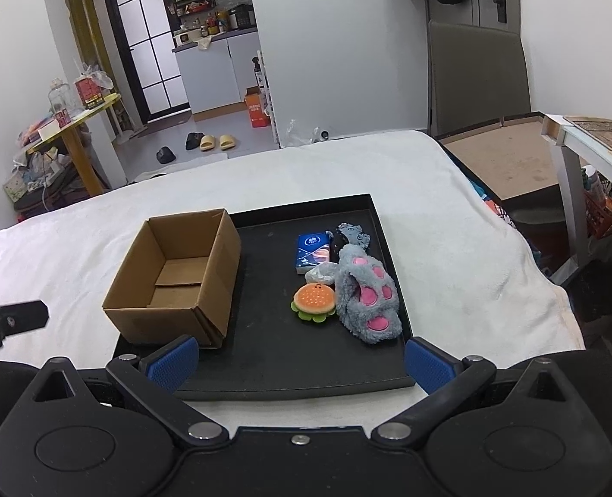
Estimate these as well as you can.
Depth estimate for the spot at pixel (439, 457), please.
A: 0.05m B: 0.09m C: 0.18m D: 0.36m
A
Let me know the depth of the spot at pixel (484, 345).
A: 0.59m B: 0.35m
B
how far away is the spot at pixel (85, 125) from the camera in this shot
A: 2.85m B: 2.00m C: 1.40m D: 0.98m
C
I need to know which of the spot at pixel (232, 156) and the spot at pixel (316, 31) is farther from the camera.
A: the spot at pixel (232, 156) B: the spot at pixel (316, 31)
A
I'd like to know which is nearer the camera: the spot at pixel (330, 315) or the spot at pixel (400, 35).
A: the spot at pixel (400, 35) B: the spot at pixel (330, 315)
B
